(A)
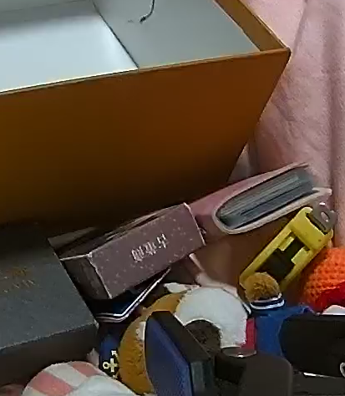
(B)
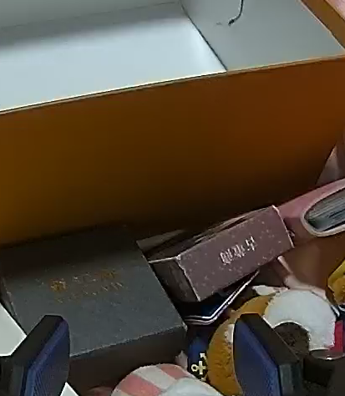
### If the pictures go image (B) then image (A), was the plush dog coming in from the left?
No.

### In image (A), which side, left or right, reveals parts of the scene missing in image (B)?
Right.

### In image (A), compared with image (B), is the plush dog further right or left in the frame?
Left.

